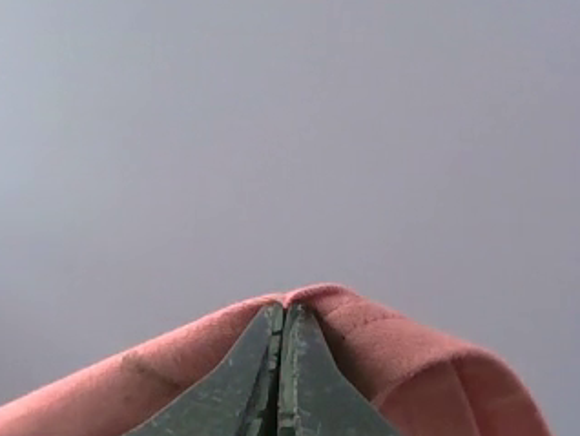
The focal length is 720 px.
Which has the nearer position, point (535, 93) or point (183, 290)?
point (535, 93)

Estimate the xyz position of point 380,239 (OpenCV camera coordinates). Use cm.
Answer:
(10.5, 2.6, 82.9)

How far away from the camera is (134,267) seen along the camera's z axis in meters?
0.944

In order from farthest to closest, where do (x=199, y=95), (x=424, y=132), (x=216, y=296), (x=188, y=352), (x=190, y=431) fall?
(x=216, y=296) → (x=199, y=95) → (x=424, y=132) → (x=188, y=352) → (x=190, y=431)

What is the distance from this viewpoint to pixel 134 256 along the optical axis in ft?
3.081

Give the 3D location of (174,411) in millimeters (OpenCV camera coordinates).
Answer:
(-14, 24, 89)

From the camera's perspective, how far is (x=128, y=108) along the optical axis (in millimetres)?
879

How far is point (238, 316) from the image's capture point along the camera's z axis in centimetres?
15.0

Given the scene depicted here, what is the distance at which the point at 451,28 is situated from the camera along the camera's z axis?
29.11 inches

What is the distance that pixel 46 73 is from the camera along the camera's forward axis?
900 millimetres

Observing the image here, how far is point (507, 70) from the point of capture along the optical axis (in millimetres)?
734

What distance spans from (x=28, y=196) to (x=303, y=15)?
0.448 m

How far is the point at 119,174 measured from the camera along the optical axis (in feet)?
2.986

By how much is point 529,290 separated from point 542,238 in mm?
64

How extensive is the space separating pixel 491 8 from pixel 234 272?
43.0 cm

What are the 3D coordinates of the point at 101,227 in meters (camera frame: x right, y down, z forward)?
(-0.245, 0.012, 0.941)

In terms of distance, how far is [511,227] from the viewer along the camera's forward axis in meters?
0.778

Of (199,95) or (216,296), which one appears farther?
(216,296)

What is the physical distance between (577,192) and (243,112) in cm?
37.9

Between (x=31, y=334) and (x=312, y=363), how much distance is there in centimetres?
100.9

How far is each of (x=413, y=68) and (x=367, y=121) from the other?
0.076m

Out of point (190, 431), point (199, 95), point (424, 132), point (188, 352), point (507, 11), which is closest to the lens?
point (190, 431)

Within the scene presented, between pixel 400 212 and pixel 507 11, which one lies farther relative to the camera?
pixel 400 212
